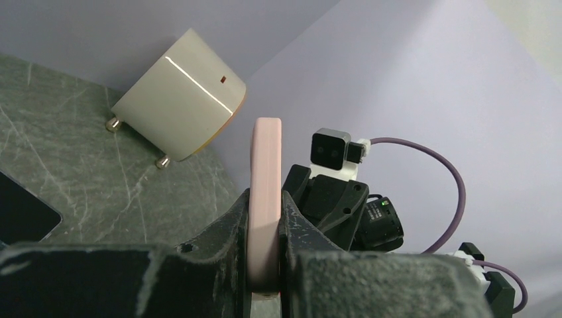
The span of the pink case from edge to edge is 0.5 in.
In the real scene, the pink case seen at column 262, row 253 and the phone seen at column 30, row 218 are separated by 15.4 in, point to point.
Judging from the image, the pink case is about 2.7 in long.
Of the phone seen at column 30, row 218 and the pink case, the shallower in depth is the pink case.
